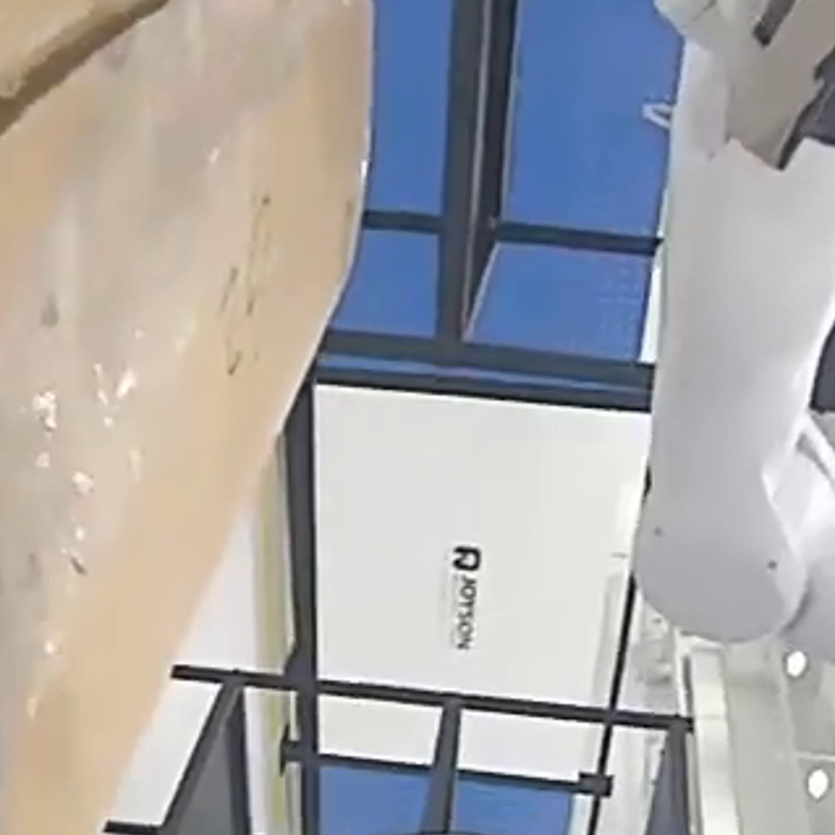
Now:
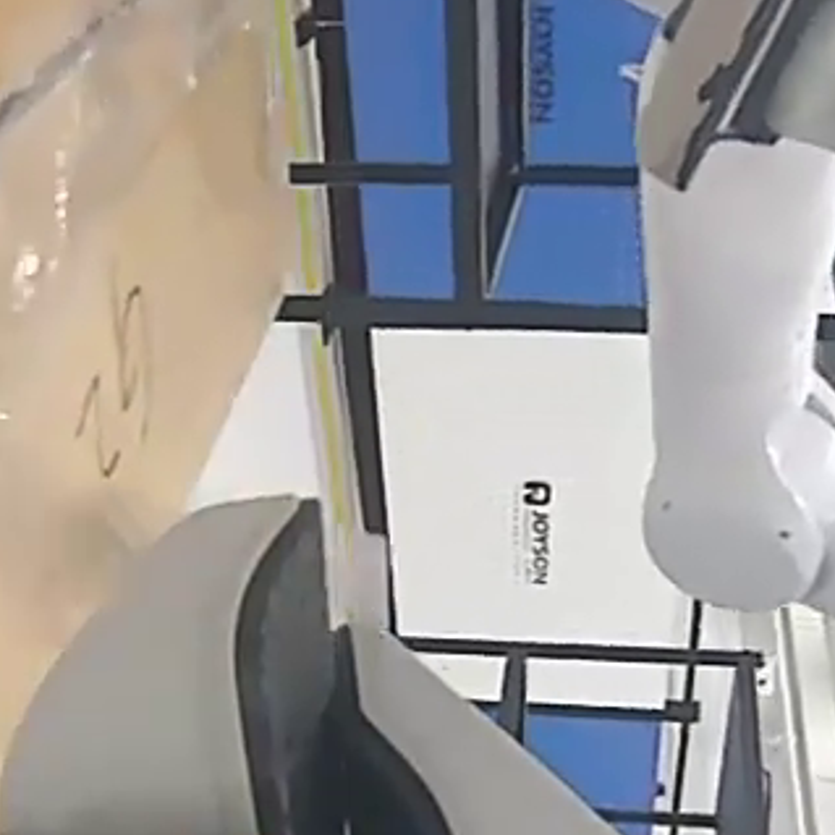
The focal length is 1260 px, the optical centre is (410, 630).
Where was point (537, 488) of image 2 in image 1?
[468, 553]
